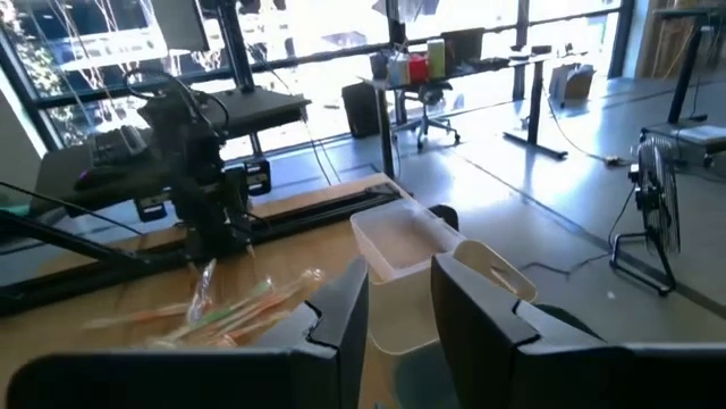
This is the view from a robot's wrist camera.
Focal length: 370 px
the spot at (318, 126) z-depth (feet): 12
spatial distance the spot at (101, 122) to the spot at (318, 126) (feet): 6
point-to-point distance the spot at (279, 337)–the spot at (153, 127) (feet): 2
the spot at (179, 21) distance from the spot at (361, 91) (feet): 9
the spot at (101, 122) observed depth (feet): 11
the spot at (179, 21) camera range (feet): 3
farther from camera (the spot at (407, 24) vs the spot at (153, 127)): spot at (407, 24)
